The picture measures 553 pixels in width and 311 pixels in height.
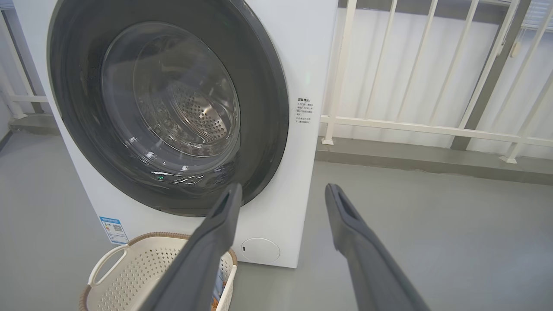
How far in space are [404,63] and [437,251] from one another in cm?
89.1

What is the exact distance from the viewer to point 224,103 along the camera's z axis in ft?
1.43

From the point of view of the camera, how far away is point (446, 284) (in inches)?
23.14

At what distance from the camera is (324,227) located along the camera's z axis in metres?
0.77

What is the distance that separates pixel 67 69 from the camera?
38.8 centimetres

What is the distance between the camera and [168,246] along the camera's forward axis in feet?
1.83

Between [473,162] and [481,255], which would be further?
[473,162]

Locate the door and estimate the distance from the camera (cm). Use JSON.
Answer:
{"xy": [268, 108], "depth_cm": 35.9}

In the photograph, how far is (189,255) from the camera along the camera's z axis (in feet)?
0.21

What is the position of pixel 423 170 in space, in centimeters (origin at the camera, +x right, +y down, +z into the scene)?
(83.1, 8.9, 117.8)

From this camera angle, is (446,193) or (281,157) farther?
(446,193)

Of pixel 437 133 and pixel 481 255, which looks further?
pixel 437 133

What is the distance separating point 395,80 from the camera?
1.13 m

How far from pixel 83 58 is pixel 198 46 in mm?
225

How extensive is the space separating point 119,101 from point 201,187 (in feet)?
0.82

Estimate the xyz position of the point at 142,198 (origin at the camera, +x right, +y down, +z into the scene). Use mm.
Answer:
(-304, 101, 491)

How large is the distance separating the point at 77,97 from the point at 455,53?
1.46 meters

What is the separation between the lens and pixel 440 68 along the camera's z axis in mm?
1065
